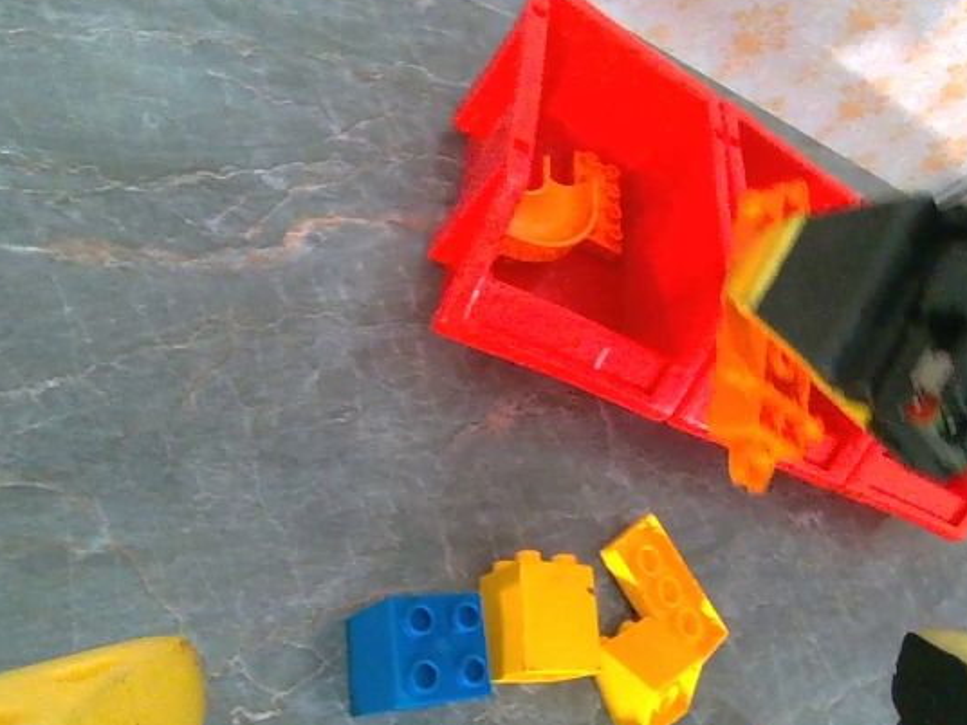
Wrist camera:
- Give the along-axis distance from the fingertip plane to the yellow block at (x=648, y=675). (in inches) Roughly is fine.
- 5 in
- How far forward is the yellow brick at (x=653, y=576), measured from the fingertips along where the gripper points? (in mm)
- 177 mm
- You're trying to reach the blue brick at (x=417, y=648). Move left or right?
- left
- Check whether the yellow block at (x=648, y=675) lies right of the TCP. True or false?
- true
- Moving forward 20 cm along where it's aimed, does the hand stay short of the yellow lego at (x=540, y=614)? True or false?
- false
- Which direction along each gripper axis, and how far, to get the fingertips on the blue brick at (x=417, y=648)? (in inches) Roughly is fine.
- 1 in left, 3 in down, 3 in forward
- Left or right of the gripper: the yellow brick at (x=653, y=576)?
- right
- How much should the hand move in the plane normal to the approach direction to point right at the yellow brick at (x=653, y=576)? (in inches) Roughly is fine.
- 2 in right, 5 in down
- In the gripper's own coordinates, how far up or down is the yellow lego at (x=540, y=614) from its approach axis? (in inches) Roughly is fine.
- 4 in down
